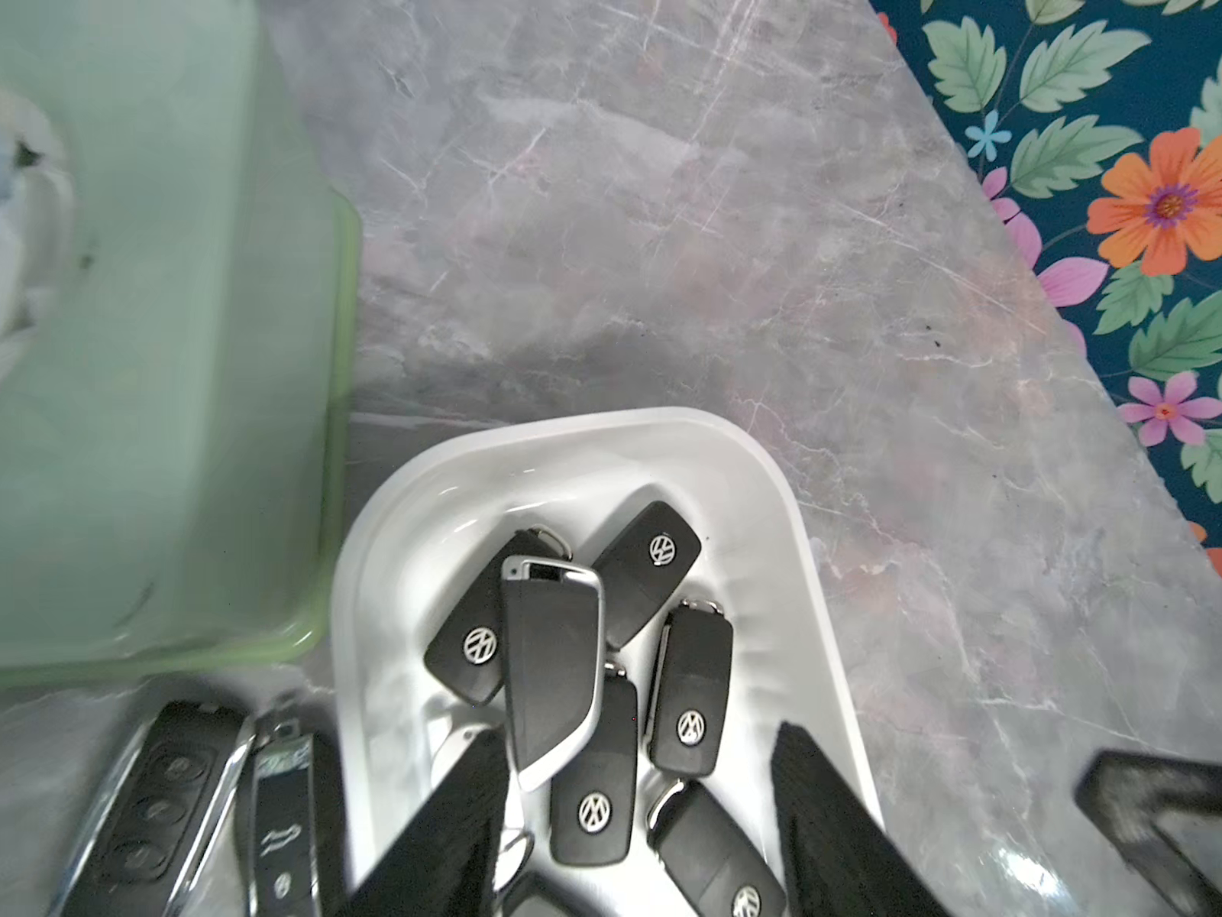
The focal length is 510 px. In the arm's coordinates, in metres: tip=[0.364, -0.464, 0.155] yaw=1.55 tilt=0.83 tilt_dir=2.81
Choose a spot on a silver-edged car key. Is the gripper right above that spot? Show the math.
Silver-edged car key: at (553, 668)
Where the gripper would land: (564, 696)
Offset right in the picture ≈ -0.005 m
Offset up in the picture ≈ 0.009 m
Picture right, in the arm's axes = (cos(yaw), sin(yaw)) = (cos(1.55), sin(1.55)) = (0.021, 1.000)
Picture up, in the arm's axes = (-sin(yaw), cos(yaw)) = (-1.000, 0.021)
Move = offset right · picture right + offset up · picture up = -0.005 · (0.021, 1.000) + 0.009 · (-1.000, 0.021) = (-0.009, -0.005) m
Target = tip + move = (0.364, -0.464) + (-0.009, -0.005) = (0.355, -0.469) m
Distance to move = √((-0.009)² + (-0.005)²) = 0.010 m
Lined up (within 0.02 m)? 0.010 < 0.02, so yes
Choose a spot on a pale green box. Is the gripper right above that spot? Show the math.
Pale green box: at (139, 398)
Where the gripper would land: (564, 696)
Offset right in the picture ≈ -0.108 m
Offset up in the picture ≈ 0.066 m
Picture right, in the arm's axes = (cos(yaw), sin(yaw)) = (cos(1.55), sin(1.55)) = (0.021, 1.000)
Picture up, in the arm's axes = (-sin(yaw), cos(yaw)) = (-1.000, 0.021)
Move = offset right · picture right + offset up · picture up = -0.108 · (0.021, 1.000) + 0.066 · (-1.000, 0.021) = (-0.068, -0.107) m
Target = tip + move = (0.364, -0.464) + (-0.068, -0.107) = (0.296, -0.571) m
Distance to move = √((-0.068)² + (-0.107)²) = 0.127 m
Lined up (within 0.02 m)? 0.127 ≥ 0.02, so no
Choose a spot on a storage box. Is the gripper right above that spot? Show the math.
Storage box: at (751, 528)
Where the gripper would land: (564, 696)
Offset right in the picture ≈ 0.078 m
Offset up in the picture ≈ 0.061 m
Picture right, in the arm's axes = (cos(yaw), sin(yaw)) = (cos(1.55), sin(1.55)) = (0.021, 1.000)
Picture up, in the arm's axes = (-sin(yaw), cos(yaw)) = (-1.000, 0.021)
Move = offset right · picture right + offset up · picture up = 0.078 · (0.021, 1.000) + 0.061 · (-1.000, 0.021) = (-0.059, 0.079) m
Target = tip + move = (0.364, -0.464) + (-0.059, 0.079) = (0.305, -0.385) m
Distance to move = √((-0.059)² + 0.079²) = 0.099 m
Lined up (within 0.02 m)? 0.099 ≥ 0.02, so no
